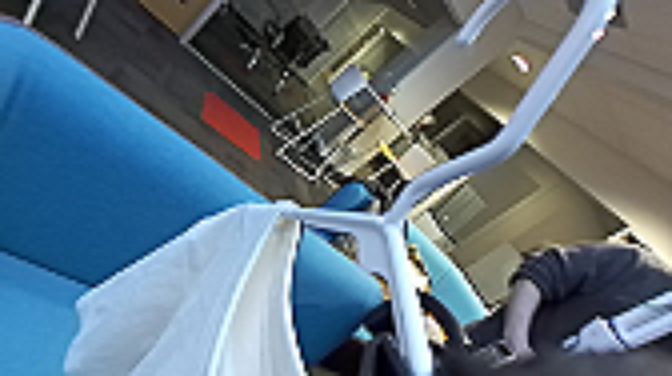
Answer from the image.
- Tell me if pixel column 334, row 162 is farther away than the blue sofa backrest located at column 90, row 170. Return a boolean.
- True
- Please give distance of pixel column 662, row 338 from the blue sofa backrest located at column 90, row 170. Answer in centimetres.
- Pixel column 662, row 338 and the blue sofa backrest located at column 90, row 170 are 113.1cm apart.
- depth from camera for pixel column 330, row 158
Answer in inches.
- Measured from the camera, pixel column 330, row 158 is 155.9in away.
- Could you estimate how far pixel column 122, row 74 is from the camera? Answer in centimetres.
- From the viewpoint of this photo, pixel column 122, row 74 is 226.7cm away.
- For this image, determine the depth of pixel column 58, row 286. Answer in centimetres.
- Pixel column 58, row 286 is at a depth of 66.6cm.
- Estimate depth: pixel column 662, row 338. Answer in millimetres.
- Relative to the camera, pixel column 662, row 338 sits at a depth of 714mm.
